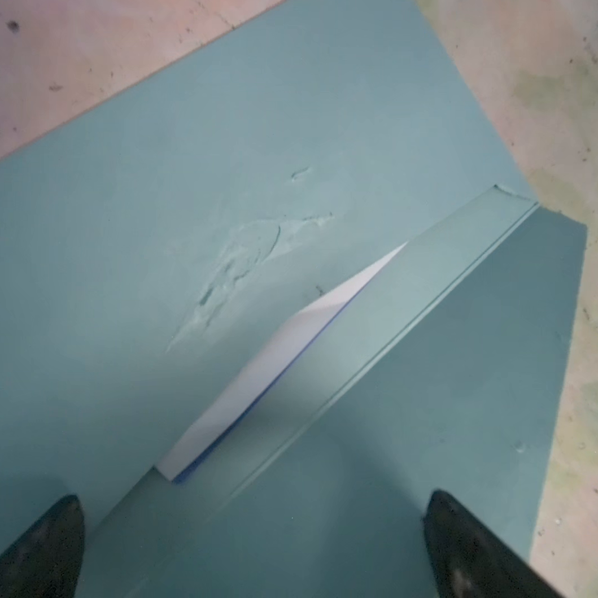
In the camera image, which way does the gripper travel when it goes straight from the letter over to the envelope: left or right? left
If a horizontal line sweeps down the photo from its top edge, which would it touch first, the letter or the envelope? the envelope
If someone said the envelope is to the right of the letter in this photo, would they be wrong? yes
